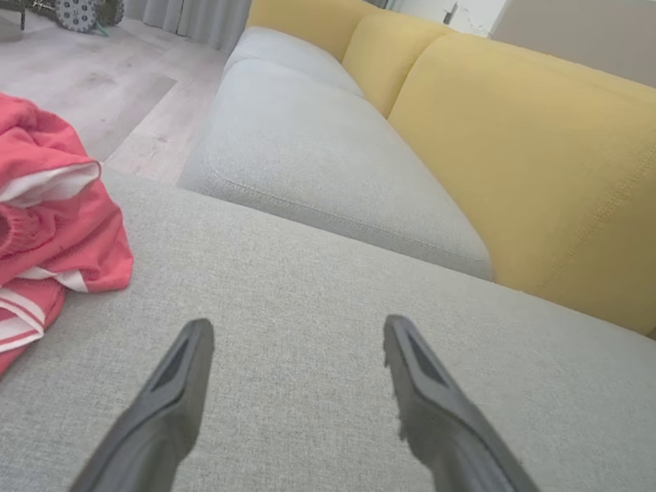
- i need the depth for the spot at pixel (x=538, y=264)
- From the lens, the spot at pixel (x=538, y=264) is about 77.4 cm away.
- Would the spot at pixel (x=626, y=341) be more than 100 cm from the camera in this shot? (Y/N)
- N
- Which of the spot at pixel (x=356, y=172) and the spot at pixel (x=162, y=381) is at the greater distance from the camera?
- Comparing the spot at pixel (x=356, y=172) with the spot at pixel (x=162, y=381), the object at greater depth is the spot at pixel (x=356, y=172).
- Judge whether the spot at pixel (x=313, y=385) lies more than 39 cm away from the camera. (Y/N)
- N
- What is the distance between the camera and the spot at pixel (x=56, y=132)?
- The spot at pixel (x=56, y=132) is at a depth of 29.2 cm.
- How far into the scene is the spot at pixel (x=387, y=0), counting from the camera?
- The depth of the spot at pixel (x=387, y=0) is 345.7 cm.
